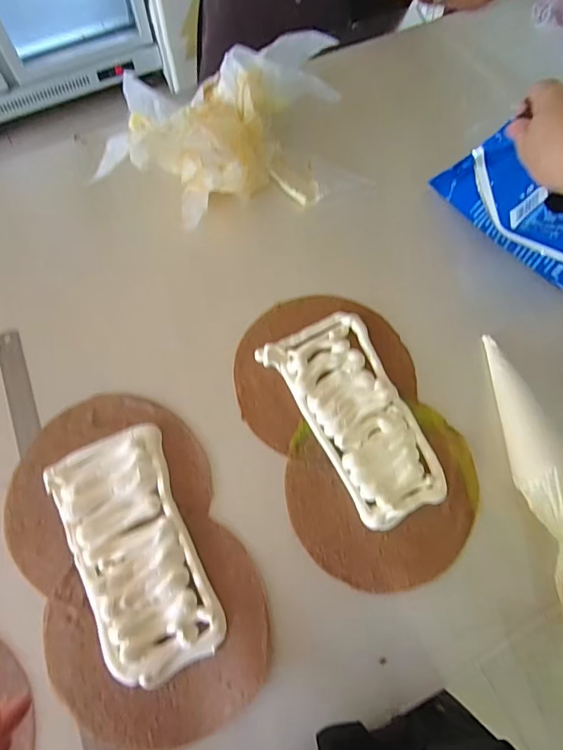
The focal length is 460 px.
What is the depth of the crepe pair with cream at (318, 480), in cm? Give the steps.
Edge pixels: (296, 298), (427, 583)
Physical size ~ 34.6 cm
Size in pixels = sqrt((427 - 296)**2 + (583 - 298)**2) = 314 px
Depth = focal length * physical size / size in pixels = 460 * 34.6 / 314 = 50.7 cm
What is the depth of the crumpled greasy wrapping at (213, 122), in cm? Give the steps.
Edge pixels: (105, 147), (339, 100)
Physical size ~ 30.4 cm
Size in pixels = sqrt((339 - 105)**2 + (147 - 100)**2) = 239 px
Depth = focal length * physical size / size in pixels = 460 * 30.4 / 239 = 58.5 cm
